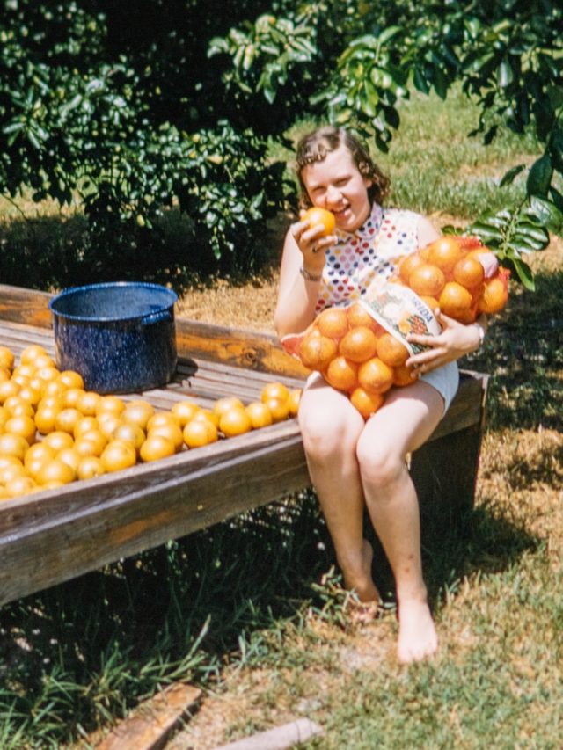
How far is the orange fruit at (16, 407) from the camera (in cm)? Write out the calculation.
Opposite edges: (2, 406), (33, 408)
Real size ≈ 11.0 cm
Size in pixels = √((33 − 2)² + (408 − 406)²) = 31 px
Focal length ≈ 990 px
Depth = focal length × real size / size in pixels = 990 × 11.0 / 31 = 351.3 cm
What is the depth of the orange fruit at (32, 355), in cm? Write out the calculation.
Opposite edges: (20, 363), (46, 349)
Real size ≈ 11.6 cm
Size in pixels = √((46 − 20)² + (363 − 349)²) = 30 px
Depth = focal length × real size / size in pixels = 990 × 11.6 / 30 = 382.8 cm
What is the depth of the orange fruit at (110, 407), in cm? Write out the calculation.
Opposite edges: (96, 406), (125, 406)
Real size ≈ 9.9 cm
Size in pixels = 125 − 96 = 29 px
Depth = focal length × real size / size in pixels = 990 × 9.9 / 29 = 338.0 cm
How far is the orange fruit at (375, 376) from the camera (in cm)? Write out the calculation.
Opposite edges: (377, 357), (377, 395)
Real size ≈ 10.9 cm
Size in pixels = 395 − 357 = 38 px
Depth = focal length × real size / size in pixels = 990 × 10.9 / 38 = 284.0 cm
